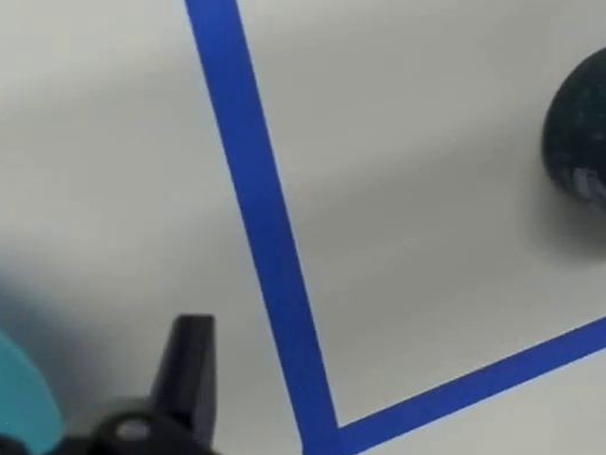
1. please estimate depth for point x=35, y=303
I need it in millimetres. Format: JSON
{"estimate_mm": 403}
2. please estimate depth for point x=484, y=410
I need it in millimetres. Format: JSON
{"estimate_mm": 521}
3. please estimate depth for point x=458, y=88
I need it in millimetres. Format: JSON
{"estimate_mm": 441}
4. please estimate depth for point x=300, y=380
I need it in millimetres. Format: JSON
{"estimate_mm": 473}
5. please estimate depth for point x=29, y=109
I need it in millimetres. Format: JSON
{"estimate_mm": 371}
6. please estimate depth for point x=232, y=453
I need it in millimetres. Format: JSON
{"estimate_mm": 473}
